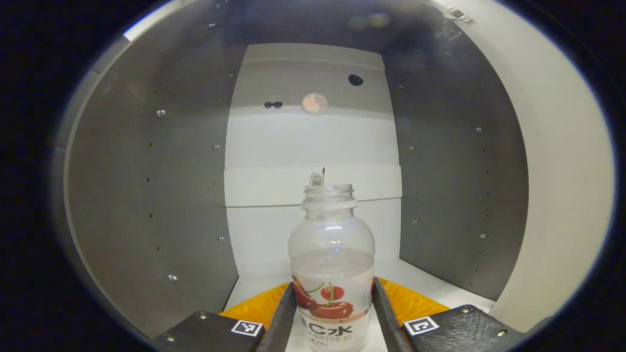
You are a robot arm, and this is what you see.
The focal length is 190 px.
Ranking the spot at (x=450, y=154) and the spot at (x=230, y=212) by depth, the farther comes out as the spot at (x=230, y=212).
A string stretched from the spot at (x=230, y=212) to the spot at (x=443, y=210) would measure 382 mm.
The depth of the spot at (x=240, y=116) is 352 mm.
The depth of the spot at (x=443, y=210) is 257 mm.
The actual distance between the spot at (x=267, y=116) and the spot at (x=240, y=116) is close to 57 mm.
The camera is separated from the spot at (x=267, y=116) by 360 mm.
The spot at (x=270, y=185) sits 350 mm from the camera.
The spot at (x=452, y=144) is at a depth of 235 mm.
